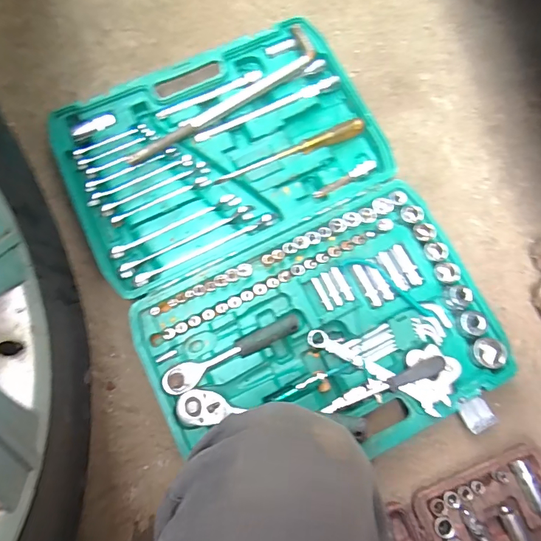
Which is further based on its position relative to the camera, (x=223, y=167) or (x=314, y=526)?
(x=223, y=167)

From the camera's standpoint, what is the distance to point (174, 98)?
63.3 centimetres

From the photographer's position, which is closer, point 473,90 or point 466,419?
point 466,419

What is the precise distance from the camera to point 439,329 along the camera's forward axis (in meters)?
0.56

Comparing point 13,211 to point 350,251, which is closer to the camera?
point 13,211

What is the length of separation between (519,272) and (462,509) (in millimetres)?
353

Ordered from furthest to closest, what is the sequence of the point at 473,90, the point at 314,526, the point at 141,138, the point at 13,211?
the point at 473,90
the point at 141,138
the point at 13,211
the point at 314,526

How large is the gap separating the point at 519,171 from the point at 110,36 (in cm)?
73.4

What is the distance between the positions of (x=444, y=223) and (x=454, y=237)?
0.091 ft

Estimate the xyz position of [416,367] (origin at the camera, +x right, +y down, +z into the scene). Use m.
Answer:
(0.191, 0.127, 0.528)

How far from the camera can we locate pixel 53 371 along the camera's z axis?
1.555ft

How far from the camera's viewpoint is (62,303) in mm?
513

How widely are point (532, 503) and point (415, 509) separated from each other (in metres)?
0.15

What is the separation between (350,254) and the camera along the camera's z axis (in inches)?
23.00

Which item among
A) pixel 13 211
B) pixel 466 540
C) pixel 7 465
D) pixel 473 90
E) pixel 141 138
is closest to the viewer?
pixel 7 465

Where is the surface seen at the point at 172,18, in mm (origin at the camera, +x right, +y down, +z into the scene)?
(-172, -444, 709)

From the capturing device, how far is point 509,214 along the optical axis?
0.65 m

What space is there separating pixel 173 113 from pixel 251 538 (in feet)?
1.90

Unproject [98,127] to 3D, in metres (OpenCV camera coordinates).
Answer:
(-0.268, -0.223, 0.628)

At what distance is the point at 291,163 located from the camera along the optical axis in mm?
610

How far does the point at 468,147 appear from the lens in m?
0.66

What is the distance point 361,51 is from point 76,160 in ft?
1.70

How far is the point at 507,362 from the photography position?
21.62 inches
